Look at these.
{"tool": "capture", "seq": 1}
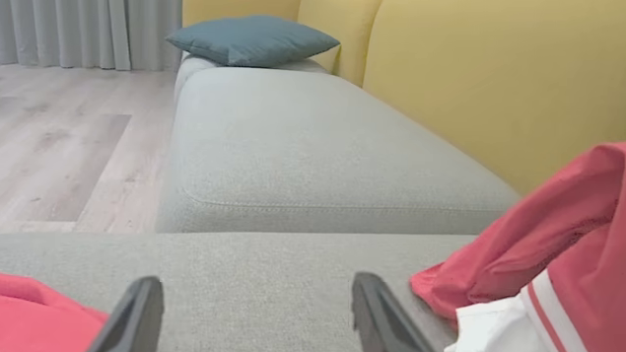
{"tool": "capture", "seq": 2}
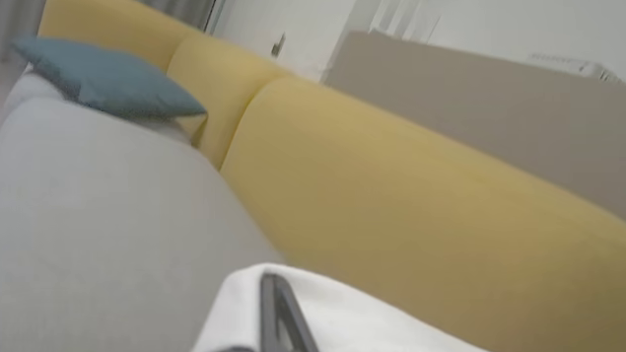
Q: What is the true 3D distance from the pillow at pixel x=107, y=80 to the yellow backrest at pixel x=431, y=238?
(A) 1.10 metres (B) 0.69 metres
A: (A) 1.10 metres
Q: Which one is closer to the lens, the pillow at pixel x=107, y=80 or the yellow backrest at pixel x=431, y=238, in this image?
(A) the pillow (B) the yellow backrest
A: (B) the yellow backrest
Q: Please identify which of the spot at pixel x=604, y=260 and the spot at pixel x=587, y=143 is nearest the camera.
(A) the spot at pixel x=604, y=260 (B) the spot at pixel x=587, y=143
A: (A) the spot at pixel x=604, y=260
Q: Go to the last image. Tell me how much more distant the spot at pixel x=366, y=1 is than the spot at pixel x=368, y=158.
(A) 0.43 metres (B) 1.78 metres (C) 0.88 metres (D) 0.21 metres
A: (C) 0.88 metres
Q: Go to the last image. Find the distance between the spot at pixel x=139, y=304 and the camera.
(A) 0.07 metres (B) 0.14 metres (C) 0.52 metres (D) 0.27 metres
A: (C) 0.52 metres
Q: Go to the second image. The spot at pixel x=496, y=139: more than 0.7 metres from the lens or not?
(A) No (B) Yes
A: (B) Yes
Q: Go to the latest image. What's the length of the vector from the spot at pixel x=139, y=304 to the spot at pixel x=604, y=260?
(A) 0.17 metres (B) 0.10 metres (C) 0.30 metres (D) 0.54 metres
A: (D) 0.54 metres
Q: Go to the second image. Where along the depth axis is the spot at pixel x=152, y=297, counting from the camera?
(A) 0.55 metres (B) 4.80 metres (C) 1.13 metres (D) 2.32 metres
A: (A) 0.55 metres
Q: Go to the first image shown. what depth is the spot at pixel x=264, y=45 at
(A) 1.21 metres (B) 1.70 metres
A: (B) 1.70 metres
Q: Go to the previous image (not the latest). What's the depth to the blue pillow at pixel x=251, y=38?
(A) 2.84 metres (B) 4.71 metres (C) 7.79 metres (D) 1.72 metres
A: (D) 1.72 metres
